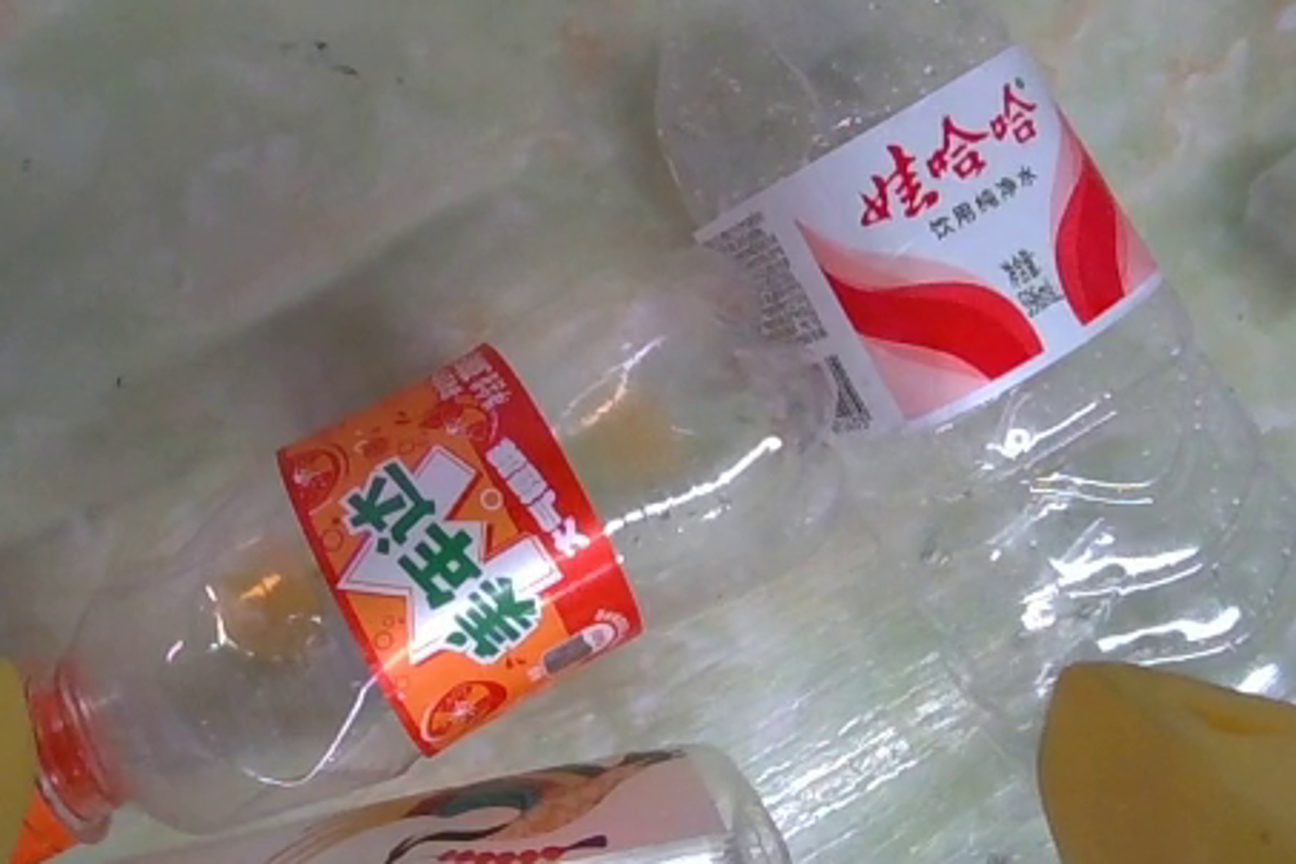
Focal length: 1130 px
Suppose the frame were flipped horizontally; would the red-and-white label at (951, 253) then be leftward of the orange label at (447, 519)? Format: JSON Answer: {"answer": "yes"}
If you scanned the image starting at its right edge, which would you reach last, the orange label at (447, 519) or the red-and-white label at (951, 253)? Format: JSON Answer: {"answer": "the orange label"}
